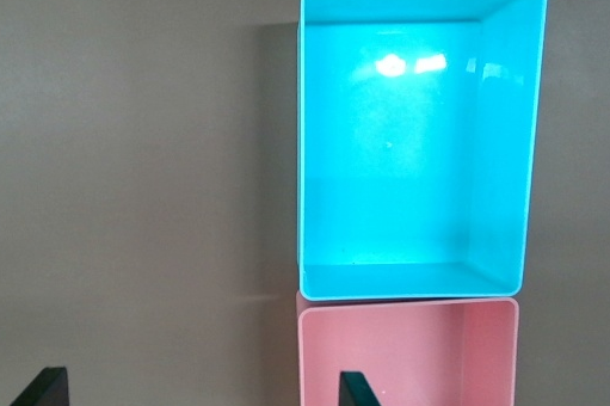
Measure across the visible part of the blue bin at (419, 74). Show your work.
Real span ≈ 24.9 cm
Opposite edges: (300, 141), (533, 141)
Span in pixels = 533 − 300 = 233 px
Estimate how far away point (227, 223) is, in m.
0.587
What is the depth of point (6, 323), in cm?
60.9
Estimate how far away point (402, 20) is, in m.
0.543
